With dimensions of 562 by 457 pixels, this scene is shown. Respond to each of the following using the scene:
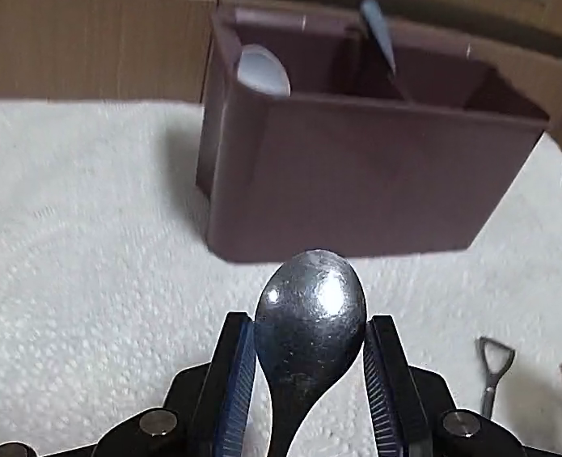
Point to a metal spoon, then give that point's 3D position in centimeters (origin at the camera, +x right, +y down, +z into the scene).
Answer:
(311, 315), at (0.8, 2.2, 12.7)

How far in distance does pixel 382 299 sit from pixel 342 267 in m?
0.137

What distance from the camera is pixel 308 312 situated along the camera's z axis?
12.8 cm

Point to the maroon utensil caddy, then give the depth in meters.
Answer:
(354, 169), 0.231 meters

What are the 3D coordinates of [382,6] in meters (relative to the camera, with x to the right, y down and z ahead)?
(0.076, -0.168, 0.345)

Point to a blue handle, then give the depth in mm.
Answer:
(378,31), 255 mm

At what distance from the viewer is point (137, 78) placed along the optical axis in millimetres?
336

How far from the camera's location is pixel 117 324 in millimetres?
216

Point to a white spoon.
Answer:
(265,69)

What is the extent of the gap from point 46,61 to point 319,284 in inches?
10.93

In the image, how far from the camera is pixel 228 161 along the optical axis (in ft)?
0.723

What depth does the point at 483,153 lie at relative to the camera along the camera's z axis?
24.7cm

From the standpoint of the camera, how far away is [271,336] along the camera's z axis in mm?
128

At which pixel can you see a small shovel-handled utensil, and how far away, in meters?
[496, 363], 0.247 meters

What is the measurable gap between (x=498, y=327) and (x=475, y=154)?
10.2 cm

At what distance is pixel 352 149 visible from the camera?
0.726 feet

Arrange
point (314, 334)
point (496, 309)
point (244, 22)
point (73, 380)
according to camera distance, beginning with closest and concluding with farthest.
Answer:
point (314, 334)
point (73, 380)
point (244, 22)
point (496, 309)

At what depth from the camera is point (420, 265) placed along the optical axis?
0.958ft

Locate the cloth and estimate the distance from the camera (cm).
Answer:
[23, 258], 22.6 cm

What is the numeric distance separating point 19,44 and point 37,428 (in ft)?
0.821

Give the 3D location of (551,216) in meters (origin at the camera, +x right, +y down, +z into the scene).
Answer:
(0.220, -0.007, 0.363)

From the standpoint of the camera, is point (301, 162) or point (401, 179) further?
point (401, 179)

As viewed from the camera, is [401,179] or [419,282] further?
[419,282]
